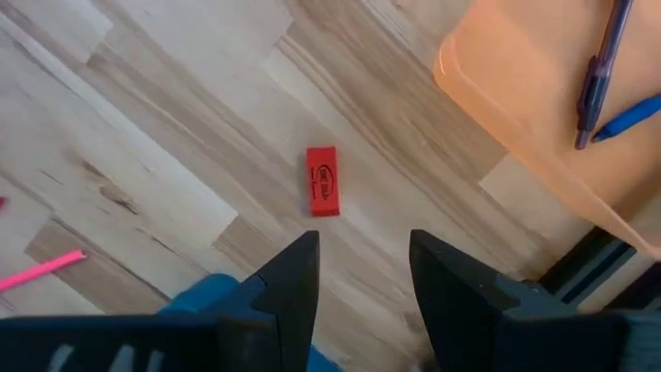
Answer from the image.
The orange bin at column 520, row 47 would linger in the frame longest under a pan in which direction, right or left?
Right.
If the image is split into two equal columns numbered 0 and 1 from the left, which holds the orange bin at column 520, row 47, column 1 or column 0?
Column 1.
